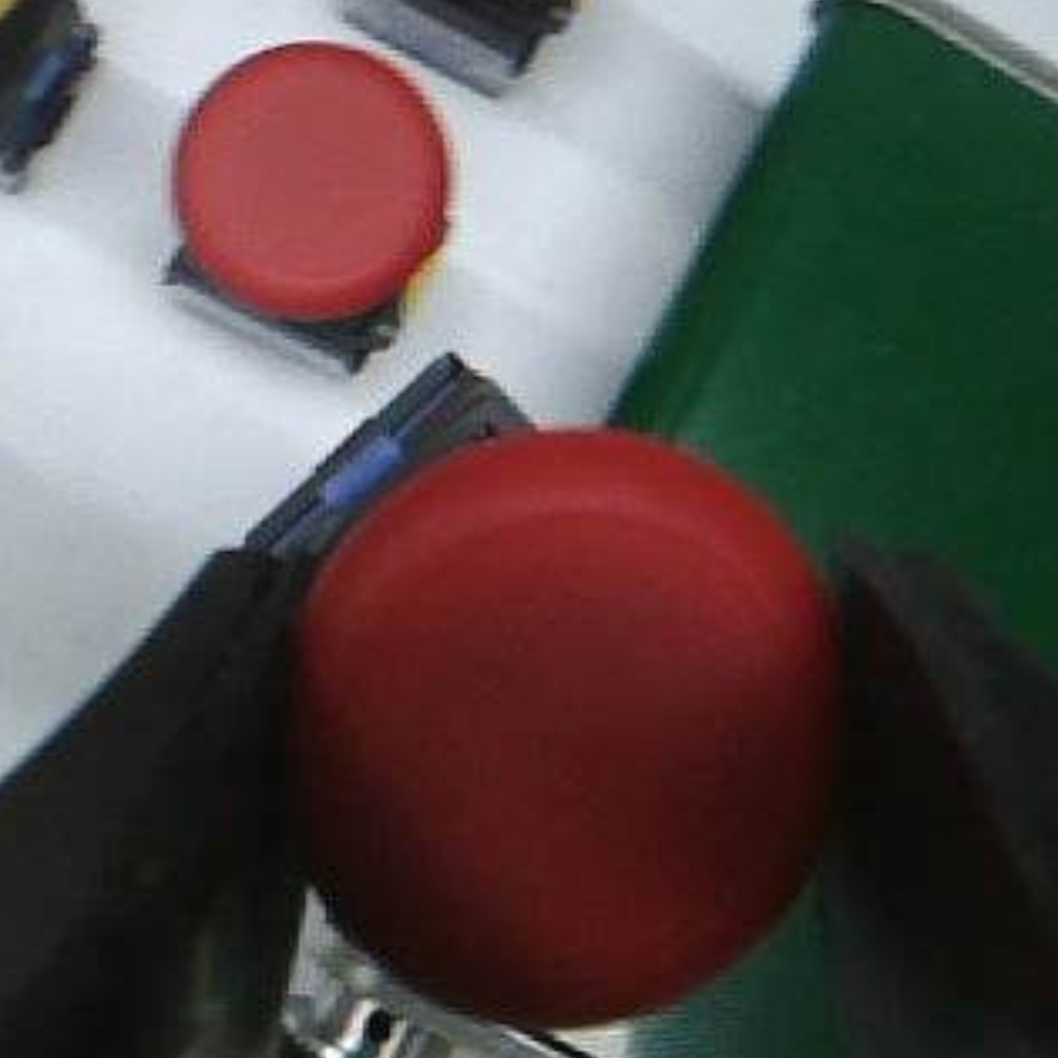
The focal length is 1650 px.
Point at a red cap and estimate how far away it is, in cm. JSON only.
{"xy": [565, 676], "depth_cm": 10.3}
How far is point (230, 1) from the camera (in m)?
0.304
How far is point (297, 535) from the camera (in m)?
0.178
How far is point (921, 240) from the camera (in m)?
0.246
